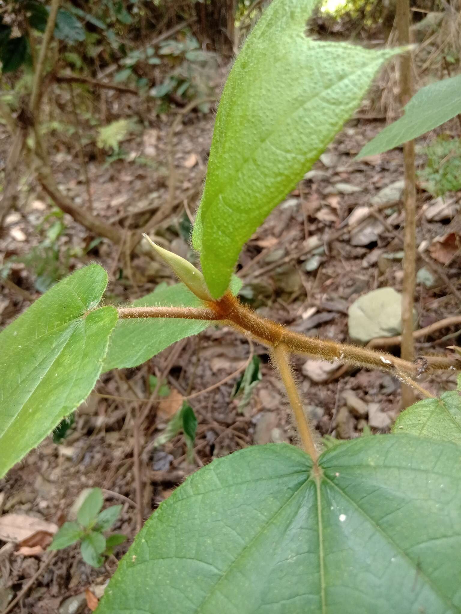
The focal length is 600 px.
depth gap the gray stone at x=375, y=315 vs the surface at x=304, y=510	44 cm.
depth gap the surface at x=434, y=157 vs the green undergrowth plant at x=91, y=530	11 cm.
depth gap the surface at x=386, y=239 vs the surface at x=38, y=528	13 cm.
